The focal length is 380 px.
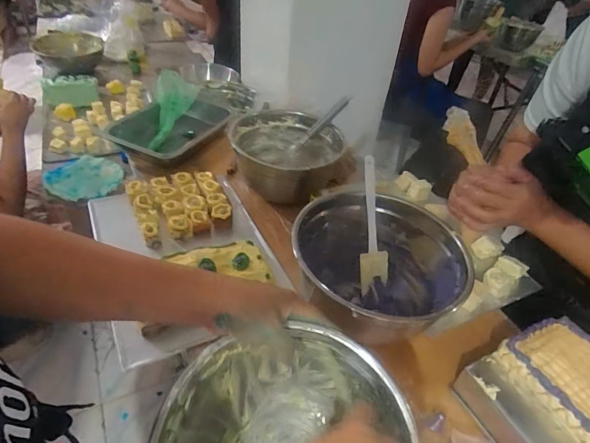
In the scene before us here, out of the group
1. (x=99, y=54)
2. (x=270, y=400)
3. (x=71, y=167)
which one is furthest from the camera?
(x=99, y=54)

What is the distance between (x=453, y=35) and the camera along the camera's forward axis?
73.63 inches

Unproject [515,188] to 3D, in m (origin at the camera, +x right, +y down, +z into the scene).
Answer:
(0.314, -0.047, 0.542)

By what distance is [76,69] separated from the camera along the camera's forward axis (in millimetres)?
1436

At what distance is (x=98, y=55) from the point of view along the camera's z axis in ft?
4.752

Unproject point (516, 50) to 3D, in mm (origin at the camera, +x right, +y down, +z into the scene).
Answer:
(1074, -830, 1850)

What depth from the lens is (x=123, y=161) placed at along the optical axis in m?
1.047

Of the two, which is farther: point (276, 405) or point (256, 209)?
point (256, 209)

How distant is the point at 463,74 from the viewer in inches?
84.70

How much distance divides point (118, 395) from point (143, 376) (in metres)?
0.088

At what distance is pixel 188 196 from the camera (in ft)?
2.270

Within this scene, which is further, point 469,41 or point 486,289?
point 469,41

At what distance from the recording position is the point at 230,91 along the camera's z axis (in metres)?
1.188

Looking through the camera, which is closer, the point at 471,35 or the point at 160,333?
the point at 160,333

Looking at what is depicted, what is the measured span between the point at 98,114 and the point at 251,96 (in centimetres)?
47.5

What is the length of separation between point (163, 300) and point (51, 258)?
0.305ft

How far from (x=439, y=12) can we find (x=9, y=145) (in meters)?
1.640

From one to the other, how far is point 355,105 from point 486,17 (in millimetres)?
979

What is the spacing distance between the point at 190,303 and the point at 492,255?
1.899 ft

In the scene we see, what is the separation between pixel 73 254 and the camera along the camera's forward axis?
0.314 metres

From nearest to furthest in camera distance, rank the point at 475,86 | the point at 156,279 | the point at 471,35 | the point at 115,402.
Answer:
the point at 156,279 → the point at 115,402 → the point at 471,35 → the point at 475,86

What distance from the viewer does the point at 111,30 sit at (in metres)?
1.669

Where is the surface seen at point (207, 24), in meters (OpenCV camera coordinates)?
(-0.462, -1.039, 2.014)
